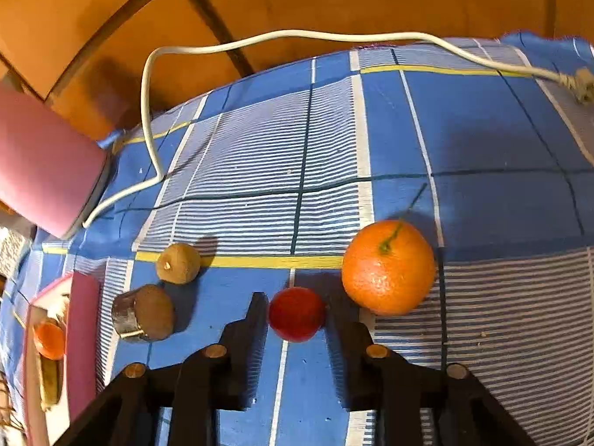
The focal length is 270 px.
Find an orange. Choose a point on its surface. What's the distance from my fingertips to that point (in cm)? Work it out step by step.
Where the fingertips would meet: pixel (297, 302), depth: about 12.9 cm
Orange: pixel (388, 268), depth: about 9.5 cm
Forward = object depth - fingertip depth = 9.5 - 12.9 = -3.4 cm
Right of the fingertips: about 3.3 cm
Down from the fingertips: about -2.2 cm
Total distance = sqrt(forward^2 + right^2 + down^2) = sqrt((-3.4)^2 + 3.3^2 + (-2.2)^2) = 5.2 cm
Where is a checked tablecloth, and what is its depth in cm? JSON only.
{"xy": [497, 133], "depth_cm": 12.7}
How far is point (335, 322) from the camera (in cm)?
9.4
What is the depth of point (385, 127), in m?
0.16
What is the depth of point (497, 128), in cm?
12.9
